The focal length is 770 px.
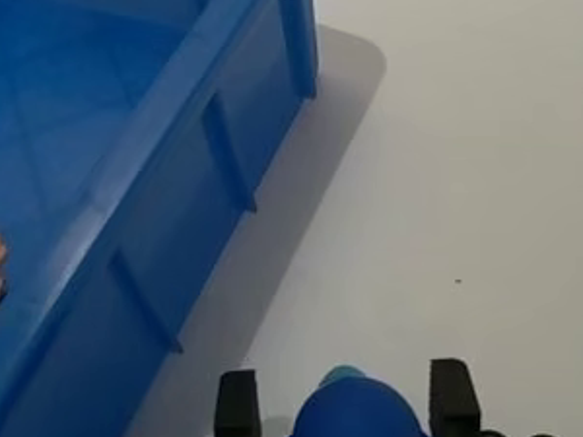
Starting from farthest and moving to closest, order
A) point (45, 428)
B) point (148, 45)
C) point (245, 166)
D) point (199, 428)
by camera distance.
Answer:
point (148, 45)
point (245, 166)
point (199, 428)
point (45, 428)

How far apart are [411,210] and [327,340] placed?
4.8 cm

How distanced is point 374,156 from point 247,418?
0.346ft

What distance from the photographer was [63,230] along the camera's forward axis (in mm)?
148

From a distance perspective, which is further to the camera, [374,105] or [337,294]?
[374,105]

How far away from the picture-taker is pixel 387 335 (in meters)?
0.20

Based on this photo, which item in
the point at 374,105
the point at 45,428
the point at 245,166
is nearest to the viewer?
the point at 45,428

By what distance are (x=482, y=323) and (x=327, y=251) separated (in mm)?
47

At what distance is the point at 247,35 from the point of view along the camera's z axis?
182 mm

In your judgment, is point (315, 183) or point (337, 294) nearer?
point (337, 294)

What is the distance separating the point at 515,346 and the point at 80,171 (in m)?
0.14

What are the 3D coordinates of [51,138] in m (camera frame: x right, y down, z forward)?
(-0.077, -0.026, 0.250)

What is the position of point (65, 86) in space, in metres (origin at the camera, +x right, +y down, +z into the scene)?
(-0.076, -0.045, 0.261)

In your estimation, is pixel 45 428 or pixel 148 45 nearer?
pixel 45 428

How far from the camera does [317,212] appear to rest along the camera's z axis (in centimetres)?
22.6

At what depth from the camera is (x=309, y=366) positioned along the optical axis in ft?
0.65

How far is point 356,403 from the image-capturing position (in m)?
0.15

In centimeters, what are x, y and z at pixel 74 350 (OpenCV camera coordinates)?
(-4.4, 2.7, 15.7)

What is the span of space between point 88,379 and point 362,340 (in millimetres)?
72

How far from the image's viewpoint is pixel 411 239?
21.8cm

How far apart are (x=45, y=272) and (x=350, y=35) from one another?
0.16 metres

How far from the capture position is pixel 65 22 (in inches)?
10.93

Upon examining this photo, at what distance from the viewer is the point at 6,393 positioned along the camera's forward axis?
5.20 inches
